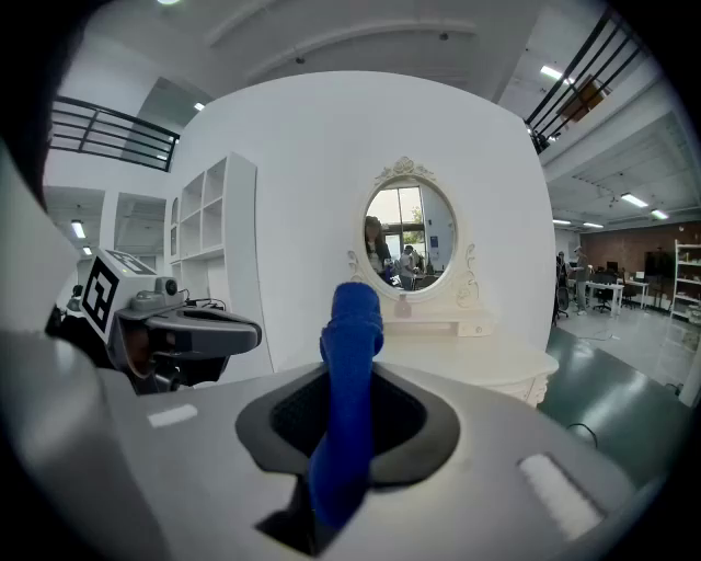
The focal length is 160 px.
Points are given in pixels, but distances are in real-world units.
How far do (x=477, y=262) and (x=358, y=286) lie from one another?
81.9 cm

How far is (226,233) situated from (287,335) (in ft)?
2.460

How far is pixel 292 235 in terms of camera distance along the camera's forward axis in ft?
3.103

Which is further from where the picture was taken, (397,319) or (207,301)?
(207,301)

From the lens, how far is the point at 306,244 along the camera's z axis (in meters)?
0.926

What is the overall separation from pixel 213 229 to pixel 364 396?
1362mm

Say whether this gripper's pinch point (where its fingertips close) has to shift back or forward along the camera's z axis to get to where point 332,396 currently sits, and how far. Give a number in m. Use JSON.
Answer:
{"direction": "back", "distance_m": 0.030}

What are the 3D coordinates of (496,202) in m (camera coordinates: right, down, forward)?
(0.714, -0.384, 0.616)

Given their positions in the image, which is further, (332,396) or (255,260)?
(255,260)

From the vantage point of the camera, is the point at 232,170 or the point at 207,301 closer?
the point at 232,170

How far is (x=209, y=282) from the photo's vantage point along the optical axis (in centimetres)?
120.2

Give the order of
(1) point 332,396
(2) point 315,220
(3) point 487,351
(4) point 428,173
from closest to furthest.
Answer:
(1) point 332,396 → (3) point 487,351 → (4) point 428,173 → (2) point 315,220

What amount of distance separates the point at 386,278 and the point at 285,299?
2.120 feet

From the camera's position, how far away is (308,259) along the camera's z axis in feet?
3.067

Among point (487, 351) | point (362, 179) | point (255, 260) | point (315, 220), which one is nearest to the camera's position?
point (487, 351)

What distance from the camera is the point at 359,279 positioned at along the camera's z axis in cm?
82.2

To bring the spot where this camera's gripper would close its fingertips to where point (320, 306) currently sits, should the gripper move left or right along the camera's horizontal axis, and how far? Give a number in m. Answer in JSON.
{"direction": "left", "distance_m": 0.175}

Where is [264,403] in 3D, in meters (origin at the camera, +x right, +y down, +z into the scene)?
(-0.035, 0.049, 0.052)

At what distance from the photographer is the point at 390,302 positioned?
31.41 inches

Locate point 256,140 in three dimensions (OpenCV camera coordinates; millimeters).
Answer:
(-734, -1079, 952)

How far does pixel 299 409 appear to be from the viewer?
0.065 metres

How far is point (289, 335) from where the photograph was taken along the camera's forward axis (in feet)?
3.407

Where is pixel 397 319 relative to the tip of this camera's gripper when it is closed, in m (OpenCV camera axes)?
(0.209, 0.123, 0.606)

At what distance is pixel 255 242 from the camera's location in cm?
104.0

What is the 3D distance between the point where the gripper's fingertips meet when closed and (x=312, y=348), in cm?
99.6

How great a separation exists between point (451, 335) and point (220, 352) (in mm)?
806

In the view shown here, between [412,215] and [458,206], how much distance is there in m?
0.227
